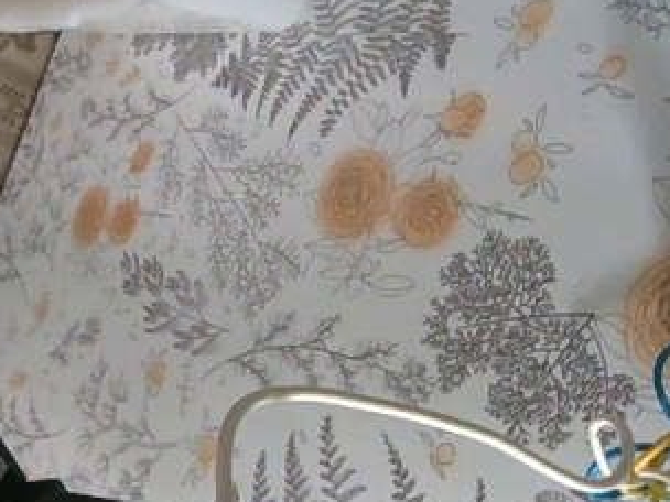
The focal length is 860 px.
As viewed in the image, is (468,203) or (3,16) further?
(3,16)

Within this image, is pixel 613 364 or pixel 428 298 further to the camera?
pixel 428 298

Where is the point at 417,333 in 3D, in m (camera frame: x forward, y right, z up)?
(0.322, 0.029, -0.030)

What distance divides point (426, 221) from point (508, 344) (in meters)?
0.061

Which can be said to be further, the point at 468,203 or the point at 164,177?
the point at 164,177

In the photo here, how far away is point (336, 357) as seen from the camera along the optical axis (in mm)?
346

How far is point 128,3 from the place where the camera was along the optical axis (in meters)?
0.329

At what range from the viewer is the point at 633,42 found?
29.6cm

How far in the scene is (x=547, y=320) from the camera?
28.9 cm

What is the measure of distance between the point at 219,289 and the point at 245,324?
0.093ft

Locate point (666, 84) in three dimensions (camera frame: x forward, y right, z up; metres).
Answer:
(0.284, 0.103, 0.052)

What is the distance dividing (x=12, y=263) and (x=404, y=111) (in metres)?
0.334

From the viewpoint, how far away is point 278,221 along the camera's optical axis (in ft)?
1.286

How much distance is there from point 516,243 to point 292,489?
5.13 inches

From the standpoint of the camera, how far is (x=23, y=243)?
56.6 centimetres

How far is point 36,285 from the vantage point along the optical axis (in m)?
0.537

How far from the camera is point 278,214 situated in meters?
0.393
